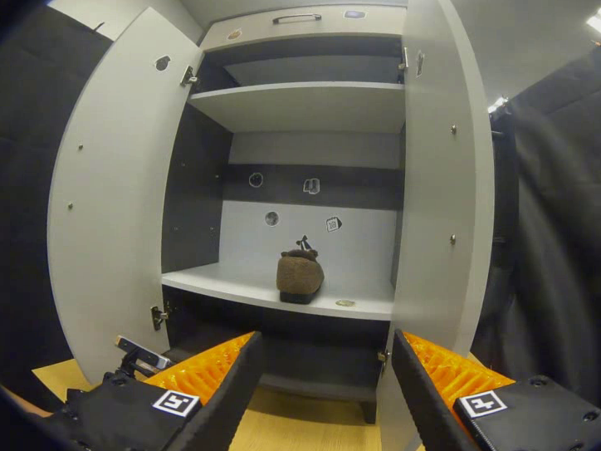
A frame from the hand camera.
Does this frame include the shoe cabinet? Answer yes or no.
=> Yes.
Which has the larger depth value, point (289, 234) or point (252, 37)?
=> Point (289, 234).
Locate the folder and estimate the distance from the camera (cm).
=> No folder visible.
